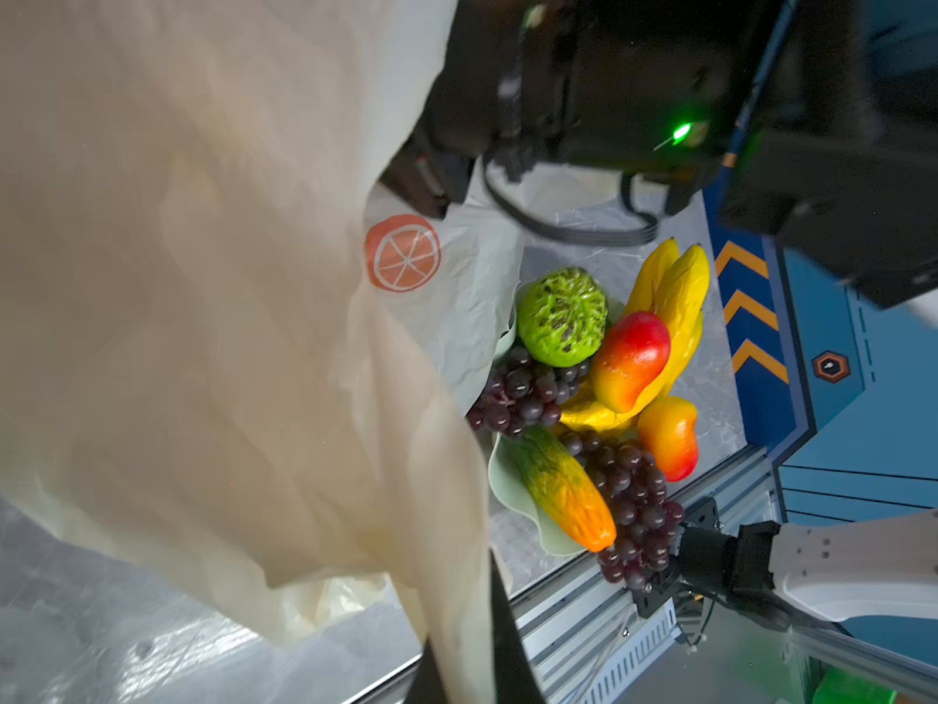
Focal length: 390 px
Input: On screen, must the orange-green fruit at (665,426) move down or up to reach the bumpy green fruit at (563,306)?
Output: Up
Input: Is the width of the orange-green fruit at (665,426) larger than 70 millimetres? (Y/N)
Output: N
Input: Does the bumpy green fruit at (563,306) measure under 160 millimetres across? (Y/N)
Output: Y
